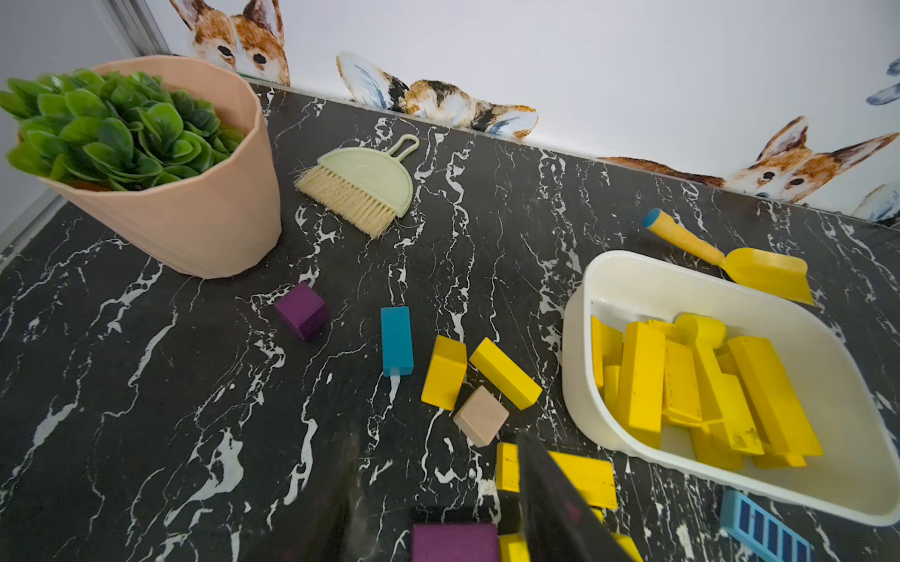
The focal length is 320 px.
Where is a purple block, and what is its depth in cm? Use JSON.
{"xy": [301, 309], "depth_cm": 25.9}
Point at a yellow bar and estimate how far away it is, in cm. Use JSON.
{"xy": [513, 383], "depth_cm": 25.5}
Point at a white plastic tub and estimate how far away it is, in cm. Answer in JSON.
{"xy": [633, 287], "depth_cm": 31.4}
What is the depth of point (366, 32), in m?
0.409
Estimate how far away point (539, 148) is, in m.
0.454
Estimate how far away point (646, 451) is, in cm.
20.8
